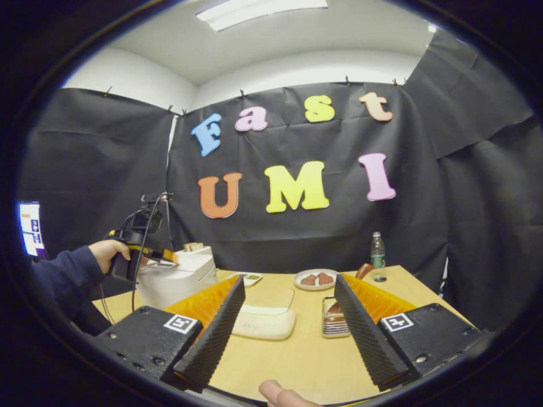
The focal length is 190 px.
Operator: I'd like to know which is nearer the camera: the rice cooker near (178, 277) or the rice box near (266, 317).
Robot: The rice box is nearer.
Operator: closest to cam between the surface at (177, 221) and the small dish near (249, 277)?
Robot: the small dish near (249, 277)
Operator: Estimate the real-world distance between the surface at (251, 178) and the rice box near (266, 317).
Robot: 88.0 cm
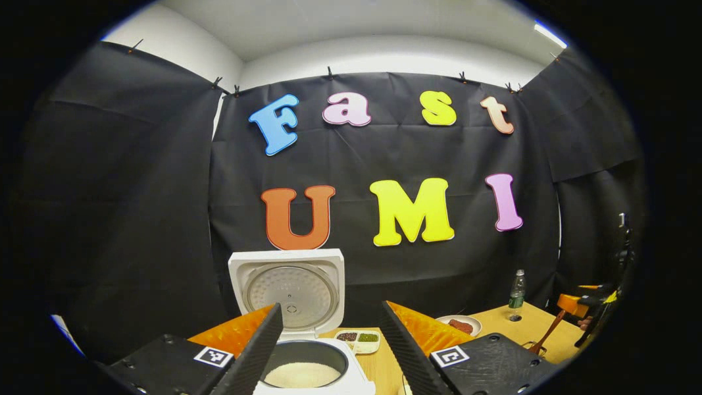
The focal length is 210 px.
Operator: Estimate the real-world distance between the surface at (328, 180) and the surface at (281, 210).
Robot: 23.9 cm
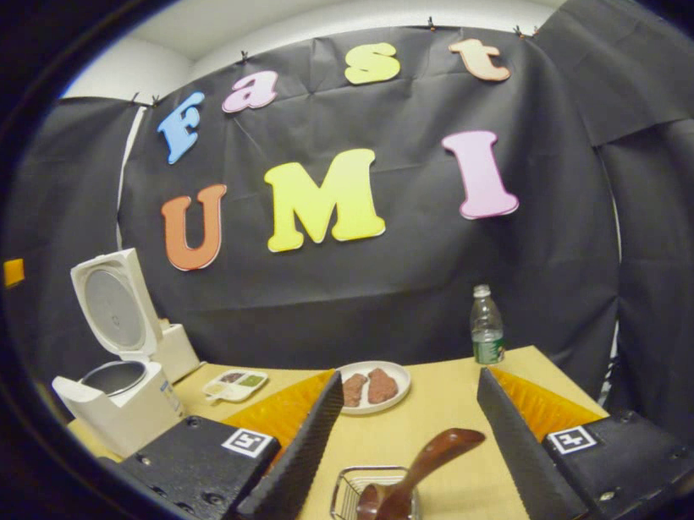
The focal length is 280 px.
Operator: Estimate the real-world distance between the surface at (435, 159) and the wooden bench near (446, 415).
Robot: 71.8 cm
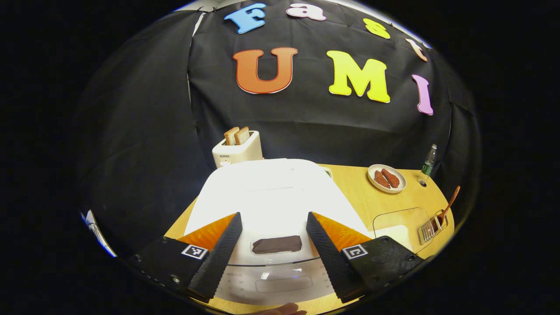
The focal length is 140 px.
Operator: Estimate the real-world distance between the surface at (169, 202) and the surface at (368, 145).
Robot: 114.6 cm
